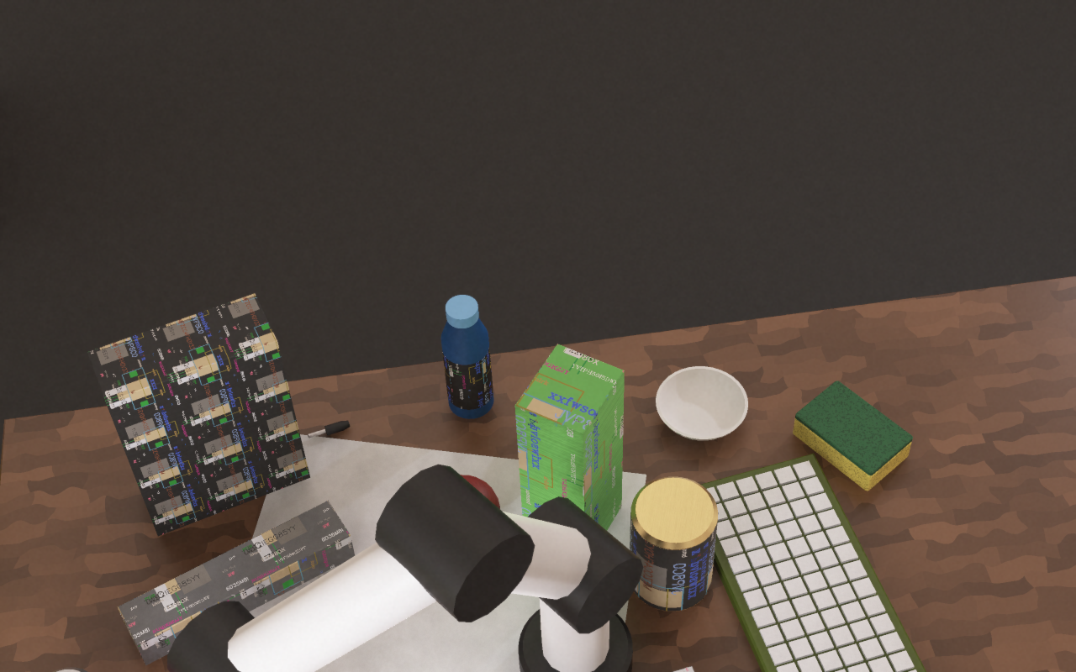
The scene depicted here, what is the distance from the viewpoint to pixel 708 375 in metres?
1.561

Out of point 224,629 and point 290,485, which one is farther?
point 290,485

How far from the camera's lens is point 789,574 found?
1415 millimetres

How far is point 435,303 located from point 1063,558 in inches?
52.22

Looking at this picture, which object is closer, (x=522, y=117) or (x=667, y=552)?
(x=667, y=552)

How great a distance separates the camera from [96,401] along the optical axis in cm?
246.2

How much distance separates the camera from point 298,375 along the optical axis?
2.483 meters

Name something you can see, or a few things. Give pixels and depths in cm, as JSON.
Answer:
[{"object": "sponge", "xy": [852, 435], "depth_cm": 149.2}, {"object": "box", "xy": [572, 435], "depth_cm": 129.8}]

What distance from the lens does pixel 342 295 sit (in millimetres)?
2589

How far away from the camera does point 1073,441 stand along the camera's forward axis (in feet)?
4.983

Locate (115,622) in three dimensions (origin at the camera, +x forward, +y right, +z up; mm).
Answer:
(1423, -377, -256)

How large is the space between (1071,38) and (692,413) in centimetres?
174.2

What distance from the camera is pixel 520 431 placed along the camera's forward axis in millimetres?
1333

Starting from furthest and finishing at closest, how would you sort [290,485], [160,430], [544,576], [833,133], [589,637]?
1. [833,133]
2. [290,485]
3. [160,430]
4. [589,637]
5. [544,576]

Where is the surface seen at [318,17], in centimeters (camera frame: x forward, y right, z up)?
(304.6, -42.0, 60.9)

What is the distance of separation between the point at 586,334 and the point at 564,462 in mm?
1192

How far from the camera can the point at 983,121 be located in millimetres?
2807

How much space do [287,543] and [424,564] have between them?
1.307 feet
